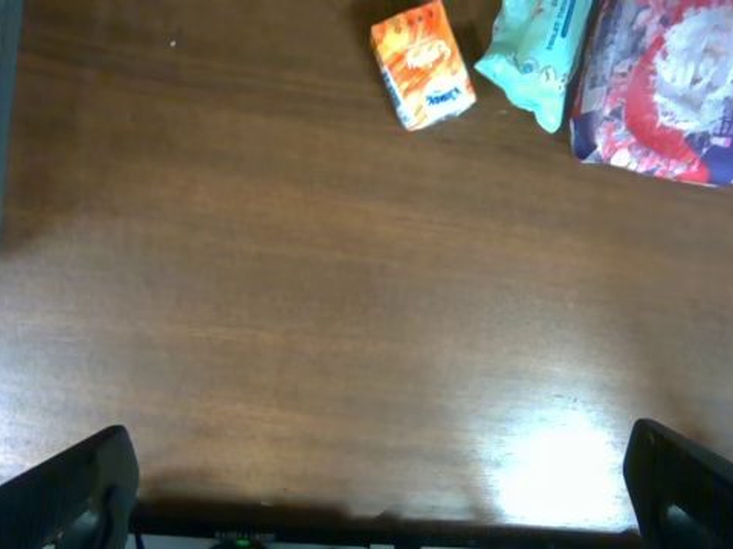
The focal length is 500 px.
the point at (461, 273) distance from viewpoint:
39 centimetres
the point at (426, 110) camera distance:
35 centimetres
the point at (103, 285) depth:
36 centimetres
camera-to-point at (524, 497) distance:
42 centimetres
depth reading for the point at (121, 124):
35 centimetres
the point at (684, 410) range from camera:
43 centimetres
